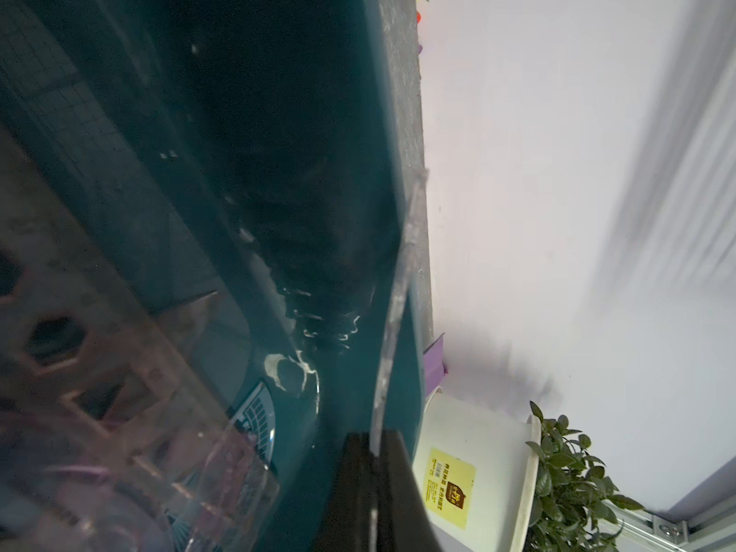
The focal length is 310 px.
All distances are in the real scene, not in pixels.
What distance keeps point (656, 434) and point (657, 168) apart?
0.351 meters

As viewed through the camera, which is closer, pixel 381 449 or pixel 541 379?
pixel 381 449

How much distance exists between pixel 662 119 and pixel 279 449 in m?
0.320

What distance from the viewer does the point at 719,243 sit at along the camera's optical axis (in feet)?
0.822

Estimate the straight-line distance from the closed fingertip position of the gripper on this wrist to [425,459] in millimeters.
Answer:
297

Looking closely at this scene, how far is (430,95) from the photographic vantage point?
272 mm

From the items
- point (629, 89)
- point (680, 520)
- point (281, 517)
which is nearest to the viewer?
point (281, 517)

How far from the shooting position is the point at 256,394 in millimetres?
140

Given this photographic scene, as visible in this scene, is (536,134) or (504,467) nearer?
(536,134)

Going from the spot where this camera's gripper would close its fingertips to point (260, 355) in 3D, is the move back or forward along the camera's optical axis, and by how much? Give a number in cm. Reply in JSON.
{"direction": "forward", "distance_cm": 4.2}

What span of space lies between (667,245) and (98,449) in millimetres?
385

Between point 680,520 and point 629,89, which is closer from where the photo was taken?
point 629,89

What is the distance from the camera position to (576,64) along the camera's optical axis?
22.0 cm

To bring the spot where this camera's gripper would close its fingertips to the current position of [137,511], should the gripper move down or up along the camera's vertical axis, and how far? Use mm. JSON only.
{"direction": "down", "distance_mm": 23}

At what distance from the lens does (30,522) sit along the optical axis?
7.8 centimetres

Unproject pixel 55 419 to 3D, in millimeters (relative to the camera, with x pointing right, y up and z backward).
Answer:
(-80, -34, -78)

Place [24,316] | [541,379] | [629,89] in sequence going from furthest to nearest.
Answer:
[541,379]
[629,89]
[24,316]

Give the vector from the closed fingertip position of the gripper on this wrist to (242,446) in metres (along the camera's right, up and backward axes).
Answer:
(-0.055, -0.022, -0.042)

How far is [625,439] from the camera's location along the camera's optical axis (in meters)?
0.438

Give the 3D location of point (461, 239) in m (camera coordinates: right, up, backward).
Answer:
(0.105, 0.038, -0.352)

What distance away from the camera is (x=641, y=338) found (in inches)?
13.11

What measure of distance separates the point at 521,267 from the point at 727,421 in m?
0.277

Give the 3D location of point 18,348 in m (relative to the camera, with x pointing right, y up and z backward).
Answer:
(-0.080, -0.016, -0.070)

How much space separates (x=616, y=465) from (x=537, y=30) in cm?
56.9

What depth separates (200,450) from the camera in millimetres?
119

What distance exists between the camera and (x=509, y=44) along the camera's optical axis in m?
0.228
